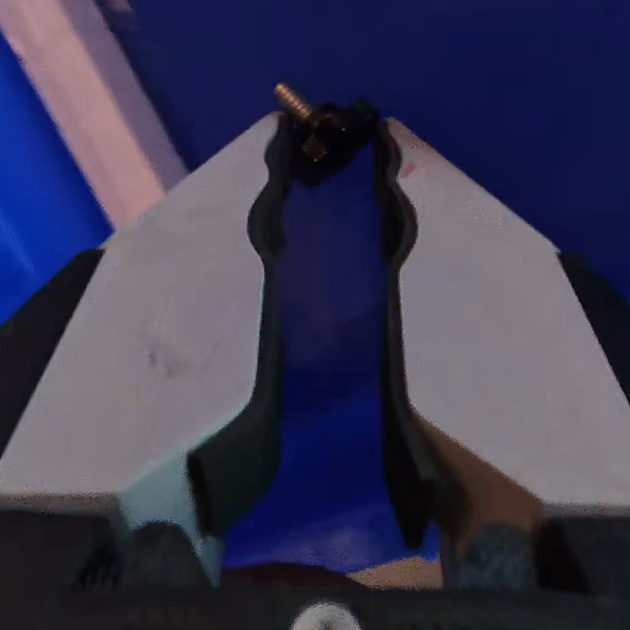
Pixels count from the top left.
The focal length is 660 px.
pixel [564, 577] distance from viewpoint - 0.066 m
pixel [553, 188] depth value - 0.170 m
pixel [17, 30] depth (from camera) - 0.172 m
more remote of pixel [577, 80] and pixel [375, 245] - pixel [375, 245]
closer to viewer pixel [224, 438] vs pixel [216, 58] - pixel [224, 438]
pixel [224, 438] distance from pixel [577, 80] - 0.135 m
